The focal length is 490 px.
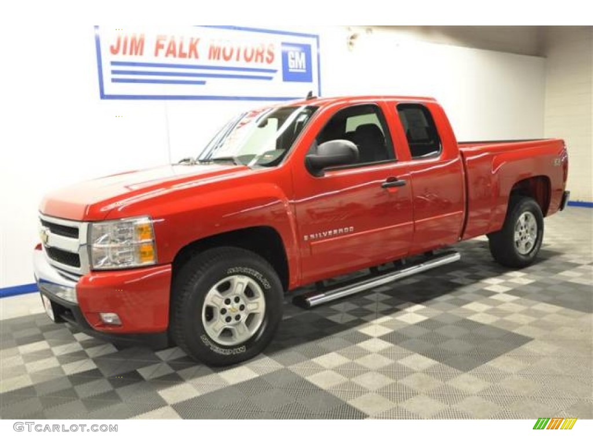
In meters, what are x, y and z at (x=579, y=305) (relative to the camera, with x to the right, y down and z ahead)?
(2.29, 0.67, 3.98)

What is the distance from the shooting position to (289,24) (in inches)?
263

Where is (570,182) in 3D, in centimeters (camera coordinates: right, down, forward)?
(586, -85, 1055)

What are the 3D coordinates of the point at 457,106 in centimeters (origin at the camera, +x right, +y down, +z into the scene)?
(297, -213, 907)

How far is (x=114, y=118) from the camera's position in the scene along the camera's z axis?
5.52 m

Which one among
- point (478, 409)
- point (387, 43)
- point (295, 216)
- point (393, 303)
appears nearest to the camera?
point (478, 409)

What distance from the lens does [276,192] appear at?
320 cm

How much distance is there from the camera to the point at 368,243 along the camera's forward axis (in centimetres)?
370

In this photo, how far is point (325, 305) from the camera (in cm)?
424

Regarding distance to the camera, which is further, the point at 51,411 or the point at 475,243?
the point at 475,243

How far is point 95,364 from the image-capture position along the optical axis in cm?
324

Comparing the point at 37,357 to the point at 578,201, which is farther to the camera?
the point at 578,201

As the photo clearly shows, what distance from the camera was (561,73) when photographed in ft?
34.4

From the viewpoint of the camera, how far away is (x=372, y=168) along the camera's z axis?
3717 millimetres

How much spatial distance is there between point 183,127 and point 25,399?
384cm

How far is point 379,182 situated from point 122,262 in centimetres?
195

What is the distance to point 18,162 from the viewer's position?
5043 mm

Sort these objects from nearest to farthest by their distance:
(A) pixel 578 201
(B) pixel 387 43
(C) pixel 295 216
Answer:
1. (C) pixel 295 216
2. (B) pixel 387 43
3. (A) pixel 578 201

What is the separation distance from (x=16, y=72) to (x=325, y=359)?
4.21 metres

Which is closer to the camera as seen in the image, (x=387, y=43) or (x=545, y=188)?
(x=545, y=188)

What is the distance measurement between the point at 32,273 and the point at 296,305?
3313 millimetres

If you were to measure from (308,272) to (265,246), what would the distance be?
348 mm

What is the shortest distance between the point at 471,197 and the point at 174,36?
151 inches
